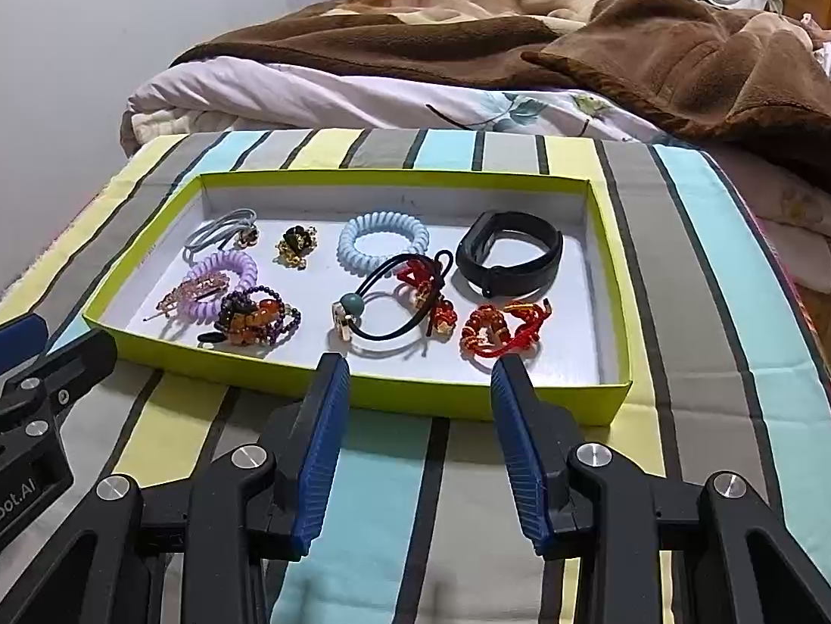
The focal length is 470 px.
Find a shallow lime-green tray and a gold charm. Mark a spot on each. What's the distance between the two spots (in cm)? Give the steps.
Shallow lime-green tray: at (371, 393), depth ≈ 18.8 cm
Gold charm: at (297, 245), depth ≈ 27.8 cm
Gap across the image ≈ 8.3 cm
Depth gap = 27.8 - 18.8 = 9.0 cm
Distance = √(gap across the image² + depth gap²) = √(8.3² + 9.0²) = 12.2 cm
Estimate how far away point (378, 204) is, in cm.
30.8
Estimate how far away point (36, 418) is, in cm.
9.2
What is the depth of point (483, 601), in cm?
13.2
